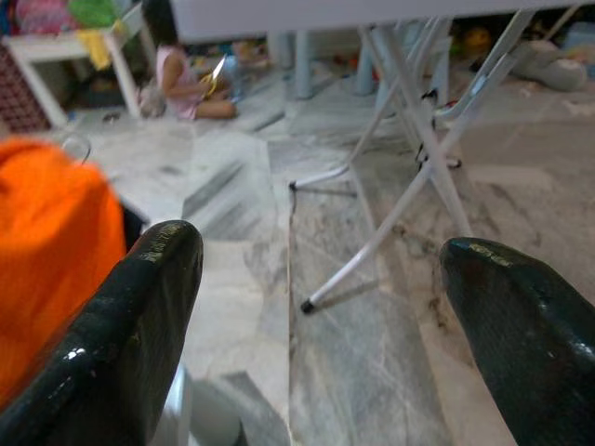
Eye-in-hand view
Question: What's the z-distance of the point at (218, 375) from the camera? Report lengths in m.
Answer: 0.855

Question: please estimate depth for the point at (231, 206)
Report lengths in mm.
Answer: 1285

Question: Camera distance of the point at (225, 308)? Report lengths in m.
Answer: 0.982

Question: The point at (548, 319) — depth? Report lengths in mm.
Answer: 64

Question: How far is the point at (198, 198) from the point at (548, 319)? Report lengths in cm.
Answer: 133.1

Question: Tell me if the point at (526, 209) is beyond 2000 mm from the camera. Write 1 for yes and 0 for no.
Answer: 0

